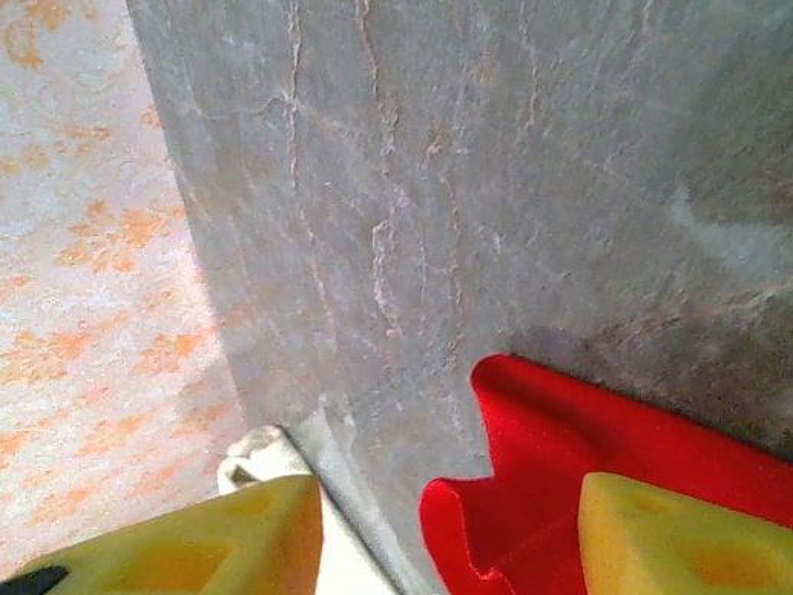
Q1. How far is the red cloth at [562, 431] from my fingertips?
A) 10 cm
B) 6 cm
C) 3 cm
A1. C

